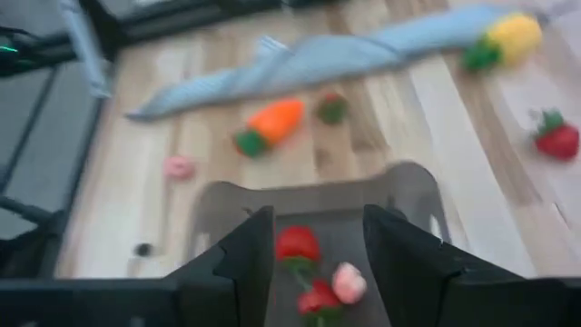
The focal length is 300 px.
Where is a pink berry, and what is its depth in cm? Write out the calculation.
Pixel: (349, 284)
Edges: (336, 272), (360, 296)
Size in the image = √((360 − 336)² + (296 − 272)²) = 34 px
Real size ≈ 2.7 cm
Depth = focal length × real size ÷ size in the image = 300 × 2.7 ÷ 34 = 23.8 cm
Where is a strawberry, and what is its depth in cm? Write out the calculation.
Pixel: (557, 135)
Edges: (552, 156), (563, 120)
Size in the image = √((563 − 552)² + (156 − 120)²) = 38 px
Real size ≈ 3.4 cm
Depth = focal length × real size ÷ size in the image = 300 × 3.4 ÷ 38 = 26.8 cm
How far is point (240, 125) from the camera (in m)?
0.384
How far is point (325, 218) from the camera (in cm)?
30.3
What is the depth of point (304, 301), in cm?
24.4
